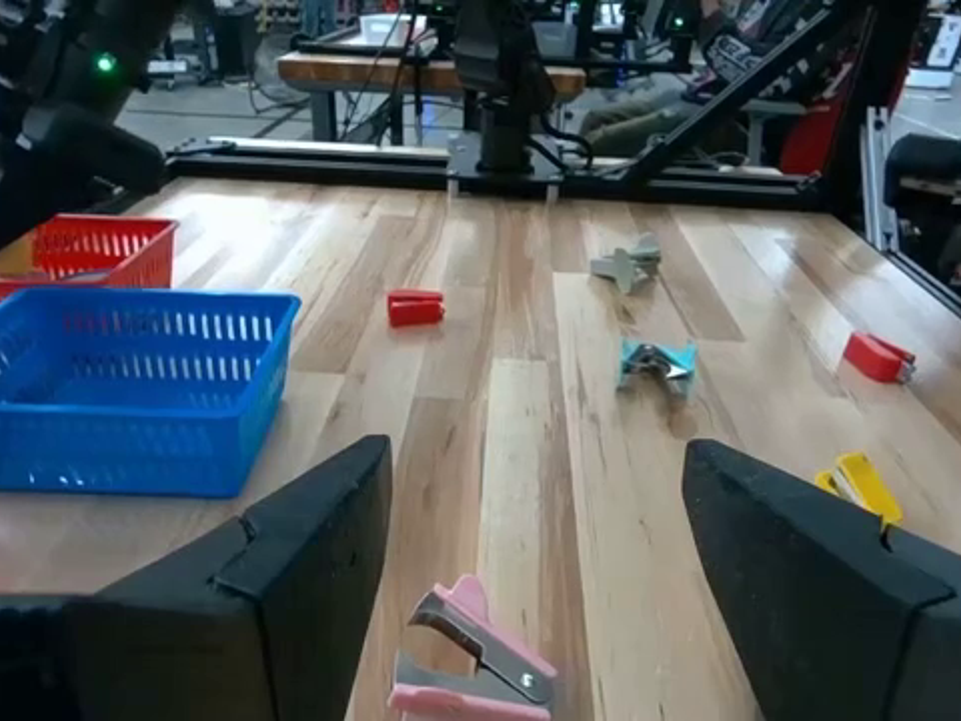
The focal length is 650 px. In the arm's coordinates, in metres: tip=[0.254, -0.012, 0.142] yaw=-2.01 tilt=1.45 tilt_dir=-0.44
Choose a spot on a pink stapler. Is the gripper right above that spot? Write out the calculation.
Pink stapler: pixel (473, 645)
Spot straight below the gripper: below the picture
Error right in the picture: about -0.009 m
Error up in the picture: about 0.072 m
Picture right, in the arm's axes = (cos(yaw), sin(yaw)) = (cos(-2.01), sin(-2.01)) = (-0.425, -0.905)
Picture up, in the arm's axes = (-sin(yaw), cos(yaw)) = (0.905, -0.425)
Move = error right * picture right + error up * picture up = -0.009 * (-0.425, -0.905) + 0.072 * (0.905, -0.425) = (0.069, -0.022) m
Target = tip + move = (0.254, -0.012) + (0.069, -0.022) = (0.323, -0.034) m
Distance to move = sqrt(0.069^2 + (-0.022)^2) = 0.072 m
Lined up (within 0.02 m)? 0.072 >= 0.02, so no
